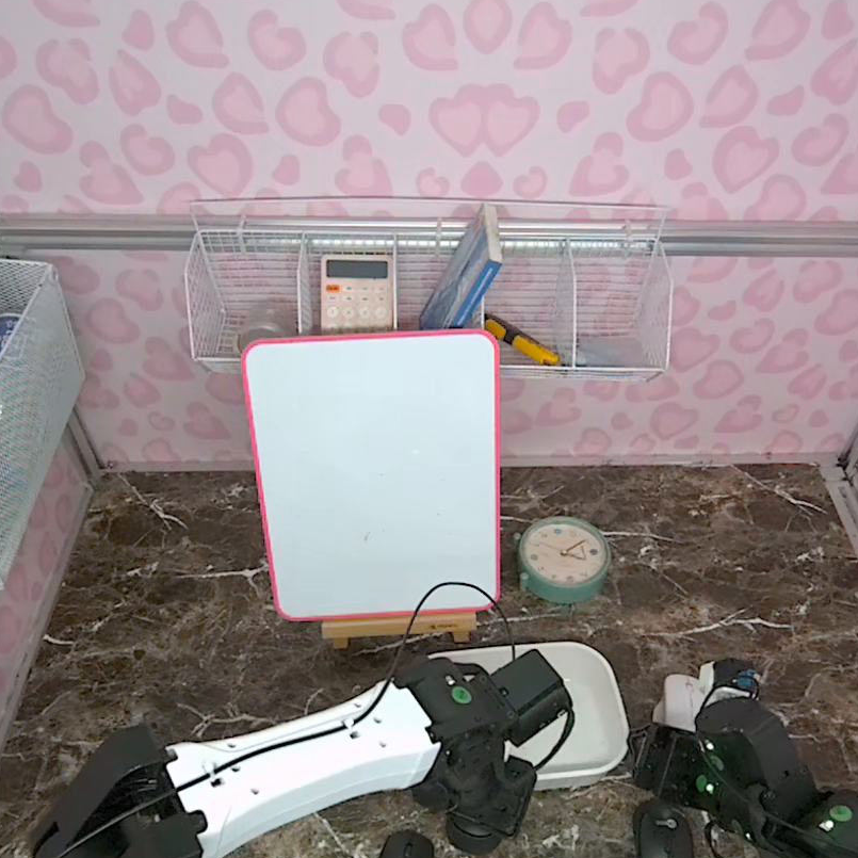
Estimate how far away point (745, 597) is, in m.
1.075
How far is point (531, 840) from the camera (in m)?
0.873
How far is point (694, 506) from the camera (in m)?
1.182
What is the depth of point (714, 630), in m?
1.040
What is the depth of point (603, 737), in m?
0.936
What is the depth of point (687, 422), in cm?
121.9
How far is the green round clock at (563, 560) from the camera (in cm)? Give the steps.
True size ≈ 12.5 cm
Endpoints: (563, 516), (563, 603)
Apparent size = 603 - 516 = 87 px
Focal length ≈ 800 px
Depth = focal length × true size / apparent size = 800 × 12.5 / 87 = 114.9 cm
